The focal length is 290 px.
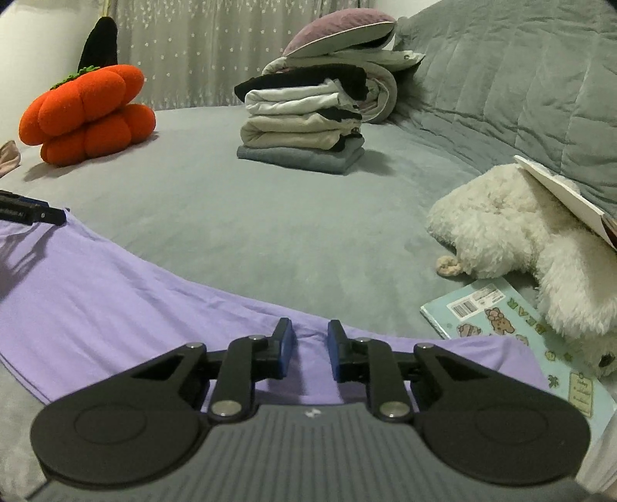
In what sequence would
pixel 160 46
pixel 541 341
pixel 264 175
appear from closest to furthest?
pixel 541 341 → pixel 264 175 → pixel 160 46

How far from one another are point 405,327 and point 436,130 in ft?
2.258

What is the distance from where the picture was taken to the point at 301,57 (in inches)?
32.25

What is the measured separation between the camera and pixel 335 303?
18.8 cm

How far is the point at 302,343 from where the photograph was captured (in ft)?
0.464

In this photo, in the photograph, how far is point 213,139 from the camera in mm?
592

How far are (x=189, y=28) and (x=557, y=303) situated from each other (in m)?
2.694

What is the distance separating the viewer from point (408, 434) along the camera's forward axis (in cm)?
4.6

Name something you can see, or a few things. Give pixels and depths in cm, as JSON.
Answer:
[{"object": "grey bed", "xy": [270, 224], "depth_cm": 27.4}, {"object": "long lilac stretch-fabric garment", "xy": [115, 294], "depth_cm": 17.0}, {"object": "orange plush pumpkin", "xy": [88, 112], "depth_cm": 42.4}, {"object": "white fluffy toy", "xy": [521, 239], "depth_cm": 20.3}]

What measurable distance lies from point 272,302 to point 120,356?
103 millimetres

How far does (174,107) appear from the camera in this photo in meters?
2.036

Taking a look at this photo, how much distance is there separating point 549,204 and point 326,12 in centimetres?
240.8

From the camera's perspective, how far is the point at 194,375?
73 mm

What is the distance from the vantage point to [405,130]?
78.9cm

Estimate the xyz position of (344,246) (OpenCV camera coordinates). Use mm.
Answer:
(28, -9, 249)

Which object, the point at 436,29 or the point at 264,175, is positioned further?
the point at 436,29

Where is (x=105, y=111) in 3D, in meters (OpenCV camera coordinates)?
(-0.466, -0.328, 0.460)

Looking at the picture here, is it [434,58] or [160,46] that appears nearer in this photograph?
[434,58]
